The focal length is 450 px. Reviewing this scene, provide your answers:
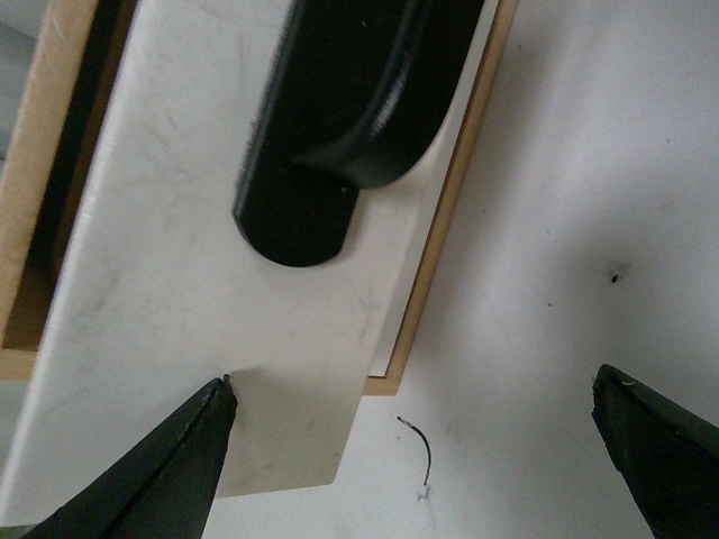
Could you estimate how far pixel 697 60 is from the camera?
0.615ft

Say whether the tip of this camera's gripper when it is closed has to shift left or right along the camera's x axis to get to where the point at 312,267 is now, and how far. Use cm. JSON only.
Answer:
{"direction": "left", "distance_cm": 2.0}

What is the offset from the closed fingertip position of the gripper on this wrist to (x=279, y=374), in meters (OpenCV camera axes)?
(-0.029, 0.003, 0.008)

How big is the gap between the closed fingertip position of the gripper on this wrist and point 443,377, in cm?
16.1

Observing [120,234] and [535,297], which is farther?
[535,297]

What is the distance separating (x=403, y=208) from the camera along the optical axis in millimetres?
120

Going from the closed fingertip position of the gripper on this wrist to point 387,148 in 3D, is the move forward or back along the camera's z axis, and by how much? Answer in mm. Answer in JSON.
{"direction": "back", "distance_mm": 23}

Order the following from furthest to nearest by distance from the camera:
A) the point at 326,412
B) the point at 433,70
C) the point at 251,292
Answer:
the point at 326,412 → the point at 251,292 → the point at 433,70

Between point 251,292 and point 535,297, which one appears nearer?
point 251,292

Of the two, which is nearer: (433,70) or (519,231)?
(433,70)

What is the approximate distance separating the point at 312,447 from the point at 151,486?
2.33 inches

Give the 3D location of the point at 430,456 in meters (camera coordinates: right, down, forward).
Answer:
(0.040, 0.101, 0.249)

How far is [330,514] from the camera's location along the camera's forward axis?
30.2 centimetres

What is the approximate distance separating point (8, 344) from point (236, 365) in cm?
10.6

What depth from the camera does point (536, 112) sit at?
24.3 cm

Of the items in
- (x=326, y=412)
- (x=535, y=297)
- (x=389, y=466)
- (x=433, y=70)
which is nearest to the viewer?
(x=433, y=70)

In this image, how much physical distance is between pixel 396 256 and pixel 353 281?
1.5 centimetres

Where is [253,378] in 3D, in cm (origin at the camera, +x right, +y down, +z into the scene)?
(-2.5, 2.4, 10.5)

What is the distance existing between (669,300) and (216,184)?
0.177m

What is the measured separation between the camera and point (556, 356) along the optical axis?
8.15 inches

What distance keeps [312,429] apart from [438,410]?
146mm

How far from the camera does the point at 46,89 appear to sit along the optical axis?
0.467 feet

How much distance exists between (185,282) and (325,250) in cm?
3.2

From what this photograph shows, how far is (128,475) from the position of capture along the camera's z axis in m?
0.070

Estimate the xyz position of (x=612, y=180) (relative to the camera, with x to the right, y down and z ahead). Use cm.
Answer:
(11.6, -4.4, 20.4)

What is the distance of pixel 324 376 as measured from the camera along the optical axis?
118 mm

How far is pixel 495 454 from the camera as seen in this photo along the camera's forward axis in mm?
220
